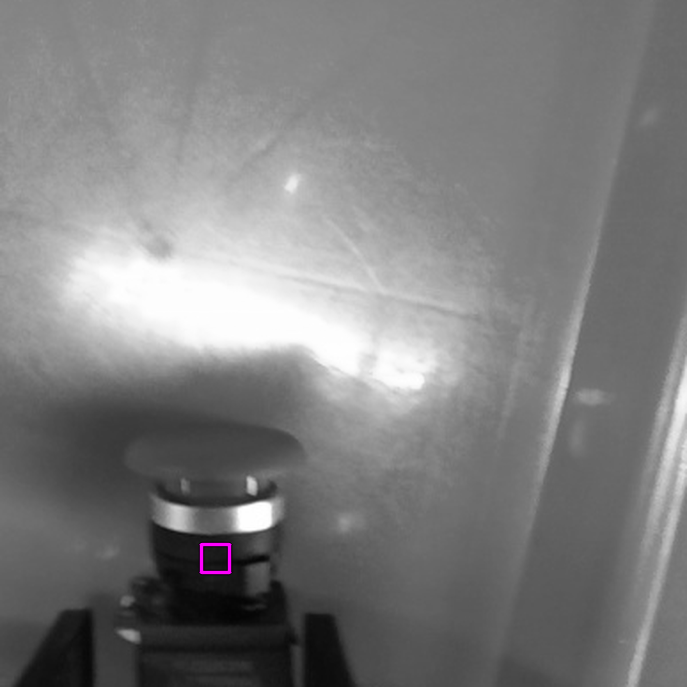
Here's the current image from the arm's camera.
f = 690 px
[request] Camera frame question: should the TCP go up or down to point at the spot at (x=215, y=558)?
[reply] up
